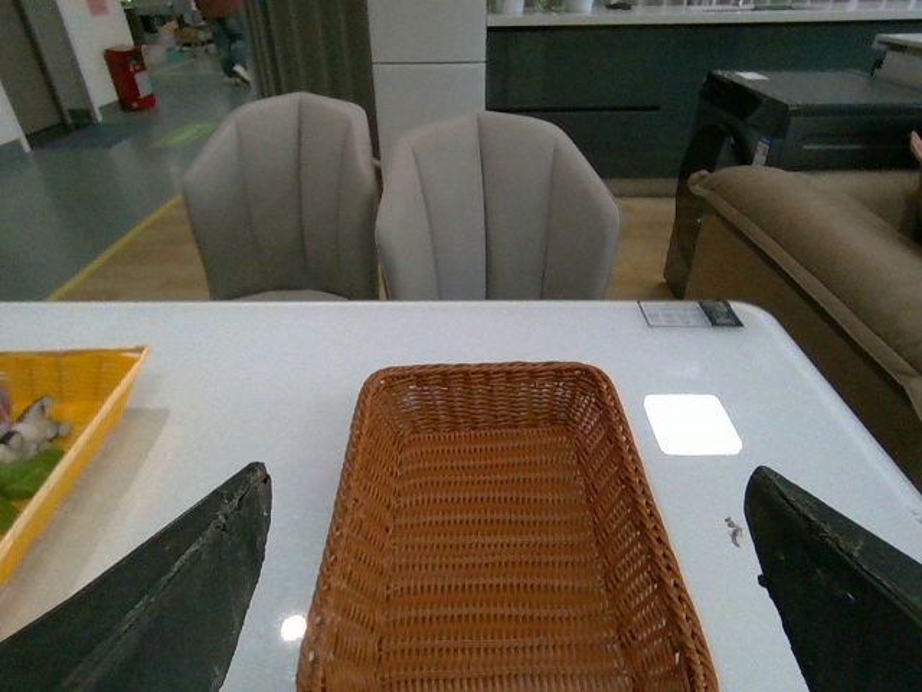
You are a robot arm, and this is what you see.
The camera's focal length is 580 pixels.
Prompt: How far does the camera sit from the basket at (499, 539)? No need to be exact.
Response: Around 48 cm

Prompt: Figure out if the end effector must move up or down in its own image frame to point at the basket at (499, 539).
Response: Down

